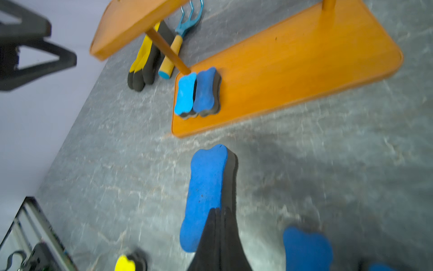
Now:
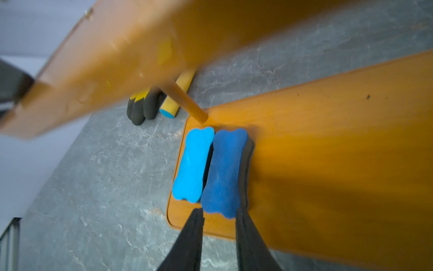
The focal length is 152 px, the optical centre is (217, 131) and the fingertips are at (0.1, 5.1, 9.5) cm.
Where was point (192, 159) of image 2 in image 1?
[184, 92]
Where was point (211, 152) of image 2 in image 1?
[195, 84]
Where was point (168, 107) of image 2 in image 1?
[165, 69]
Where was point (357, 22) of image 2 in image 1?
out of view
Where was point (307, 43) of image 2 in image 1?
[256, 12]
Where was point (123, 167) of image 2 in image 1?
[133, 122]
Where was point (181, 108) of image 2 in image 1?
[174, 71]
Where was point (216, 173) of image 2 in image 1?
[200, 92]
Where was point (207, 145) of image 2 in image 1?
[193, 82]
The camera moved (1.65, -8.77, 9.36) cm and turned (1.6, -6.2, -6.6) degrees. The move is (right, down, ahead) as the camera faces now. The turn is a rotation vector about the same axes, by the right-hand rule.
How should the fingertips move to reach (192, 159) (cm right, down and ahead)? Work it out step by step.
In image 1: (184, 92)
Lens distortion: small, but non-square pixels can throw off triangulation
Estimated depth ≈ 15.1 cm
Right of the camera ≈ -2.5 cm
Down from the camera ≈ 2.6 cm
From the fingertips = (right, down, depth) − fingertips = (-2.5, 2.6, 15.1) − (0.1, 5.1, 9.5) = (-2.6, -2.5, 5.6) cm
Is that point where the fingertips would close? no
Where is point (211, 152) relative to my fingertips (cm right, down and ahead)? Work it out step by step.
In image 1: (195, 84)
Lens distortion: small, but non-square pixels can throw off triangulation
Estimated depth ≈ 14.6 cm
Right of the camera ≈ -0.6 cm
Down from the camera ≈ 1.8 cm
From the fingertips = (right, down, depth) − fingertips = (-0.6, 1.8, 14.6) − (0.1, 5.1, 9.5) = (-0.7, -3.3, 5.1) cm
Is that point where the fingertips would close? no
